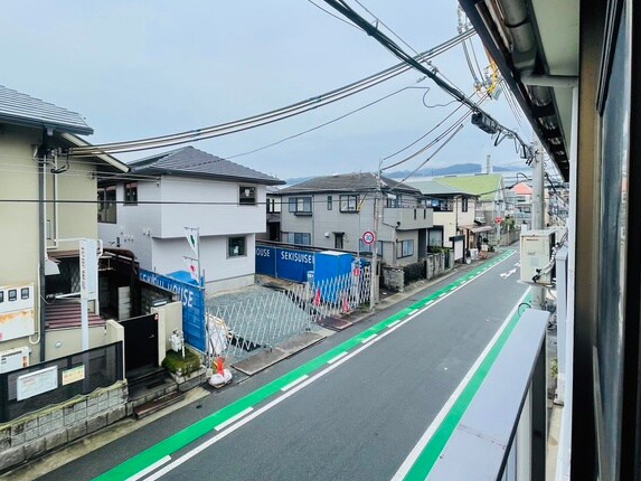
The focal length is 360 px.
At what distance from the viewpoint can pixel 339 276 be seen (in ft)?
44.2

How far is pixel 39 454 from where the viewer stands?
5.53 metres

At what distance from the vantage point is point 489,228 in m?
30.0

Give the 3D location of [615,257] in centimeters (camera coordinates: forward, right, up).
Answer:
(81, 63, -3)

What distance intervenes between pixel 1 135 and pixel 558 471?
30.6 feet

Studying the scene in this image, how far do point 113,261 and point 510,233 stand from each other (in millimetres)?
33997

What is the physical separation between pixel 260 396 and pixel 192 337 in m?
2.34

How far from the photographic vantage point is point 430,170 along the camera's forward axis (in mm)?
55624

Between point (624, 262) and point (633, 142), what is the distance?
183 millimetres

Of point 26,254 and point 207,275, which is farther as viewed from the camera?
point 207,275

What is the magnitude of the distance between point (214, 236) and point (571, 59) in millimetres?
13431

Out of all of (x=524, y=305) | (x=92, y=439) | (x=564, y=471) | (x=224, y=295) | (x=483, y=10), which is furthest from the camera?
(x=224, y=295)

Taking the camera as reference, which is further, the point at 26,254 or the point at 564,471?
the point at 26,254

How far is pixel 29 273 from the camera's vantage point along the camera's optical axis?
669cm

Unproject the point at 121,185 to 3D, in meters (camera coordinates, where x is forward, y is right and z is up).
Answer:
(14.09, -7.99, 2.24)

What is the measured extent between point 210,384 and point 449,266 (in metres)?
16.7

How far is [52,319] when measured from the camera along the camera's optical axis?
7.36 metres

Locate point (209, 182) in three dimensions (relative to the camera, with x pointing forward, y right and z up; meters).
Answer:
(13.83, -4.32, 2.26)

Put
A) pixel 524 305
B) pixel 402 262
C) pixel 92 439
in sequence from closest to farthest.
pixel 92 439
pixel 524 305
pixel 402 262

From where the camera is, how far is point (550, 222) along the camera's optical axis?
2597 cm

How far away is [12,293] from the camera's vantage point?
21.0ft

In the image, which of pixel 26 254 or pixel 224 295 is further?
pixel 224 295

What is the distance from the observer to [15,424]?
535 centimetres
